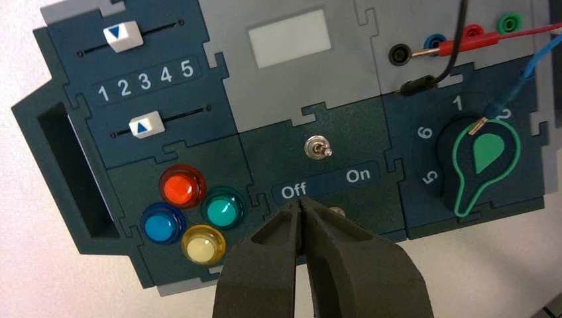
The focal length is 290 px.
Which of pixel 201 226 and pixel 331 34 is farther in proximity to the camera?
pixel 201 226

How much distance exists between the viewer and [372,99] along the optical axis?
0.633 ft

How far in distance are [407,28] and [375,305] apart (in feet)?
0.573

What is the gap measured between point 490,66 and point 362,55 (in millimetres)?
85

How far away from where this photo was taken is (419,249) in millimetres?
247

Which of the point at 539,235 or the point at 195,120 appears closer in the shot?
the point at 195,120

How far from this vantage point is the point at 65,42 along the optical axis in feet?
0.614

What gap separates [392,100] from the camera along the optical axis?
0.193 m

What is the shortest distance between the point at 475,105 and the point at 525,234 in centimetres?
13.6

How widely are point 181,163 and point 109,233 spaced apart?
8.3cm

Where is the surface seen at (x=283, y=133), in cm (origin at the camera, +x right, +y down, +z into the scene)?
(0.3, -1.9, 19.9)

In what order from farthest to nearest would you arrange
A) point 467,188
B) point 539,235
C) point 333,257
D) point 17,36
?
point 539,235 → point 17,36 → point 467,188 → point 333,257

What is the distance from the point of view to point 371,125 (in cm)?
19.7

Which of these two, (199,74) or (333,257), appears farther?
(199,74)

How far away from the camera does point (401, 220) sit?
212mm

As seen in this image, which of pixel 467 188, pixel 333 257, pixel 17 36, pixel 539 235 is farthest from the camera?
pixel 539 235

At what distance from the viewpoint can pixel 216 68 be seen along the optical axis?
0.190 meters

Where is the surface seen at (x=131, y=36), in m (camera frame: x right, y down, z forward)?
(-0.091, -0.077, 0.175)

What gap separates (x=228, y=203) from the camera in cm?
20.3

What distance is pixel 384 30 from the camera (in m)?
0.183

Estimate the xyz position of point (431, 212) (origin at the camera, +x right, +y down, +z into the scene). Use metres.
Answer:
(0.111, 0.039, 0.210)

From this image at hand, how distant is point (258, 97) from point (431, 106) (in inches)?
4.63

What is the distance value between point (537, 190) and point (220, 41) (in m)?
0.246
